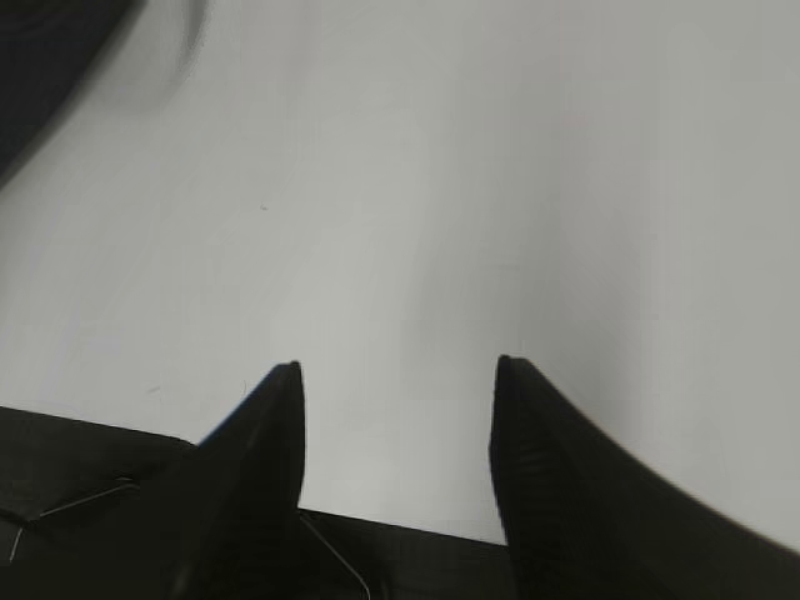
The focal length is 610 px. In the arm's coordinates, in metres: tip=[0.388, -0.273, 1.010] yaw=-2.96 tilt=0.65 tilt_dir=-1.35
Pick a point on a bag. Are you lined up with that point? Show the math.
Bag: pixel (50, 64)
Spot straight below the gripper: (402, 412)
Error right in the picture ≈ -0.209 m
Error up in the picture ≈ 0.206 m
Picture right, in the arm's axes = (cos(yaw), sin(yaw)) = (cos(-2.96), sin(-2.96)) = (-0.984, -0.181)
Picture up, in the arm's axes = (-sin(yaw), cos(yaw)) = (0.181, -0.984)
Move = error right × picture right + error up × picture up = -0.209 × (-0.984, -0.181) + 0.206 × (0.181, -0.984) = (0.243, -0.165) m
Goal = tip + move = (0.388, -0.273) + (0.243, -0.165) = (0.631, -0.438) m
Length of the move = √(0.243² + (-0.165)²) = 0.294 m
Lined up (within 0.02 m)? 0.294 ≥ 0.02, so no
